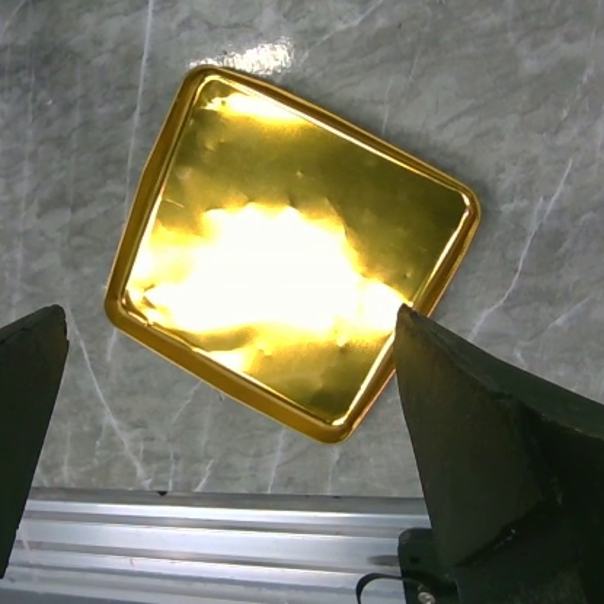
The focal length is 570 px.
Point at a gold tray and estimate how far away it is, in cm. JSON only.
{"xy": [283, 233], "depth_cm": 33.1}
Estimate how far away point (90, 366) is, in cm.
40.1
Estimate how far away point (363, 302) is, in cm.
32.7
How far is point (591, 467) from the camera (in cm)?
6.3
